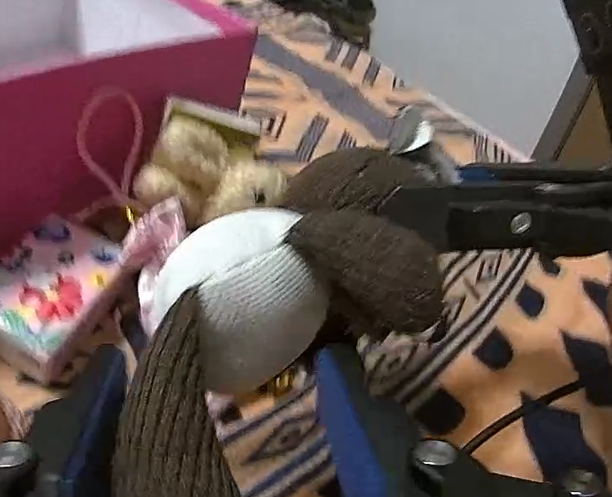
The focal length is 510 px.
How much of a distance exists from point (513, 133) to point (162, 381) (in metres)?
1.609

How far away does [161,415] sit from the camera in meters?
0.089

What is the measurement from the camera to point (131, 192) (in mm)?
244

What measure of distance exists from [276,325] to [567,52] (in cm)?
151.0

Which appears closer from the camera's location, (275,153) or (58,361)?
(58,361)

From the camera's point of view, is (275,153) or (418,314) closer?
(418,314)

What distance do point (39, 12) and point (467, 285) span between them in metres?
0.412

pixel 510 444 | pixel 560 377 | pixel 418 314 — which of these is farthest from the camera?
pixel 560 377

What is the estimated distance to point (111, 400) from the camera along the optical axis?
0.094m

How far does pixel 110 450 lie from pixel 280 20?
613 mm

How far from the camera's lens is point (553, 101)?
4.481 feet

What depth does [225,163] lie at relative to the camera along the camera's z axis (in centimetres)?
24.4

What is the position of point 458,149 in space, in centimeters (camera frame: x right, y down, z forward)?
(15.1, -9.3, 47.8)

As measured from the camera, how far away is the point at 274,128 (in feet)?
1.324

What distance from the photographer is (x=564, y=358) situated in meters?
0.305

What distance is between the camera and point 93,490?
0.076 metres

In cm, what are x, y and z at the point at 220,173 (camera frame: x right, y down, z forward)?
(-4.1, -3.6, 24.1)
